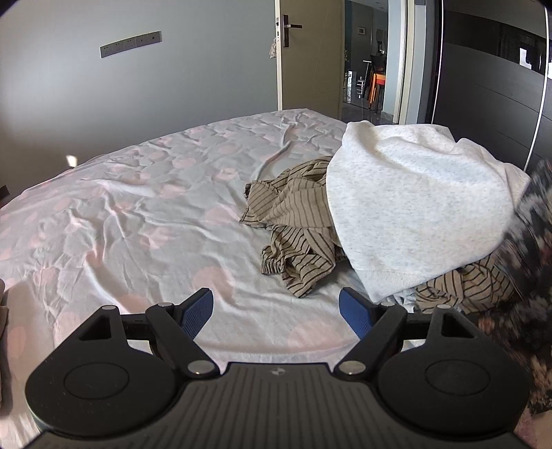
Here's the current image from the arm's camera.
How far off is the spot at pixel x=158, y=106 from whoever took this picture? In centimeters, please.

151.3 centimeters

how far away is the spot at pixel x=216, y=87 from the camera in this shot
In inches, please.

63.5 inches

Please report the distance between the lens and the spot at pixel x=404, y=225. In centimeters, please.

30.1 centimeters

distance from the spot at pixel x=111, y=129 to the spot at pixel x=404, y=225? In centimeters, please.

186.4 centimeters

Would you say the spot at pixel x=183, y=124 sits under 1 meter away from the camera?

Nope

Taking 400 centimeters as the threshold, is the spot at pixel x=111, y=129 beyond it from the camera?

Nope

